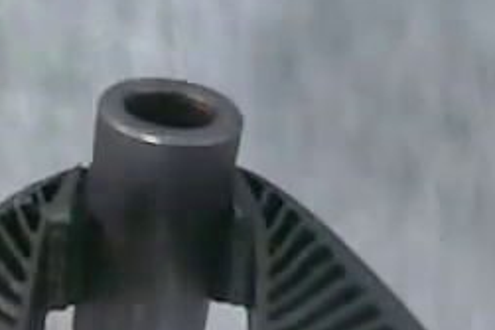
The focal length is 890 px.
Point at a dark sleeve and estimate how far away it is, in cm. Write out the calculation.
Location: (156, 240)
Endpoints: (97, 221), (233, 234)
Apparent size = sqrt((233 - 97)**2 + (234 - 221)**2) = 137 px
Actual size ~ 1.8 cm
Depth = focal length * actual size / apparent size = 890 * 1.8 / 137 = 11.7 cm
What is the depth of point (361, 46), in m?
0.18
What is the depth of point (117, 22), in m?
0.19
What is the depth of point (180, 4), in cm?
18.8
